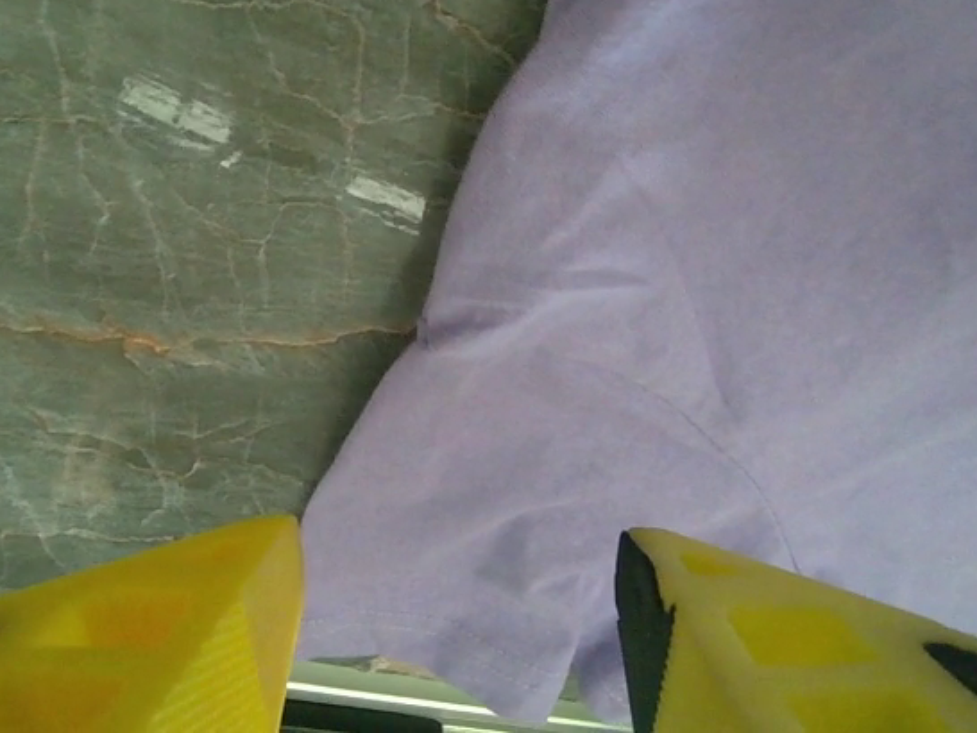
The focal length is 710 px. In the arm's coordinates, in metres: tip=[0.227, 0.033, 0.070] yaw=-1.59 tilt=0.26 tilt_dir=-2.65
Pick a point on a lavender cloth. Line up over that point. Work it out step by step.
Lavender cloth: at (727, 317)
Where the gripper would land: (418, 284)
Offset right in the image: about 0.068 m
Offset up in the image: about -0.016 m
Image right, in the arm's axes = (cos(yaw), sin(yaw)) = (cos(-1.59), sin(-1.59)) = (-0.019, -1.000)
Image up, in the arm's axes = (-sin(yaw), cos(yaw)) = (1.000, -0.019)
Move = offset right * image right + offset up * image up = 0.068 * (-0.019, -1.000) + (-0.016) * (1.000, -0.019) = (-0.017, -0.068) m
New position = tip + move = (0.227, 0.033) + (-0.017, -0.068) = (0.210, -0.035) m
Length of the move = sqrt((-0.017)^2 + (-0.068)^2) = 0.070 m
Already lined up (within 0.02 m)? 0.070 >= 0.02, so no
